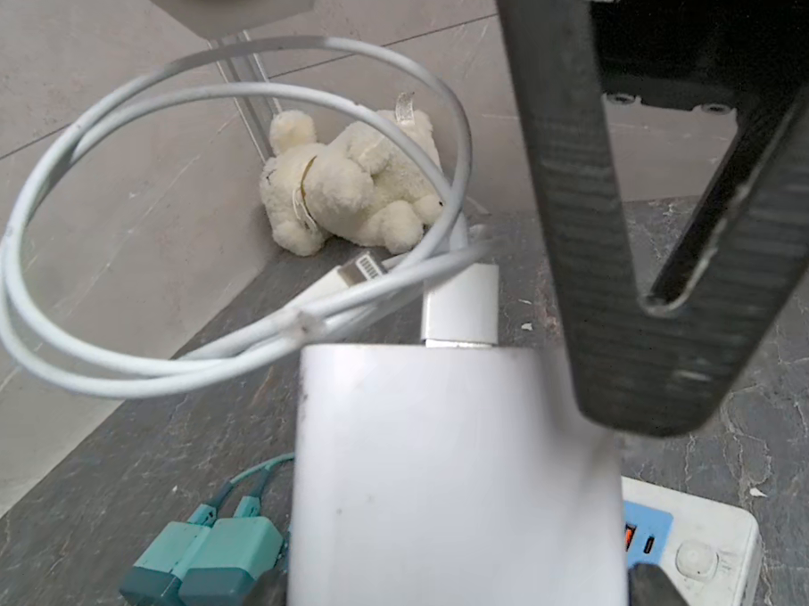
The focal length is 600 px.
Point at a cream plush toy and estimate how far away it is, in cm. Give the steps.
Position in the image: (348, 186)
Edge pixels: (343, 236), (363, 123)
Apparent size = √((363 - 343)² + (236 - 123)²) = 115 px
Actual size ≈ 12.2 cm
Distance = focal length · actual size / apparent size = 600 · 12.2 / 115 = 63.7 cm
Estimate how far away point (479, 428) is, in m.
0.087
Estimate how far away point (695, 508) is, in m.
0.271
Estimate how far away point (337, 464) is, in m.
0.084
